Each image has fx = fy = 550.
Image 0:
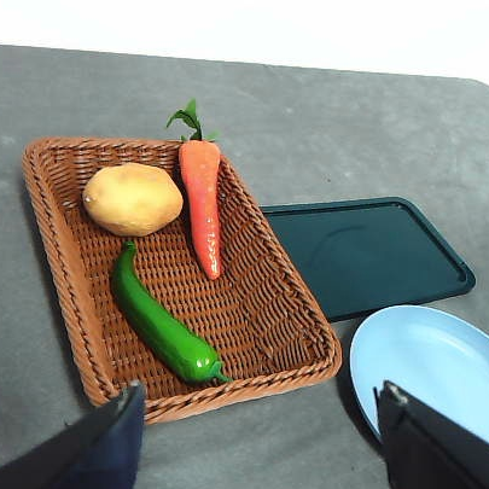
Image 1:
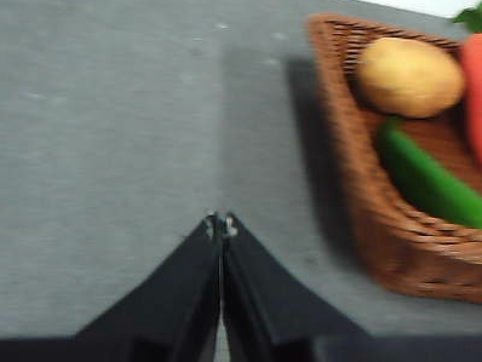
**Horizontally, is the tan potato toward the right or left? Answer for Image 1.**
right

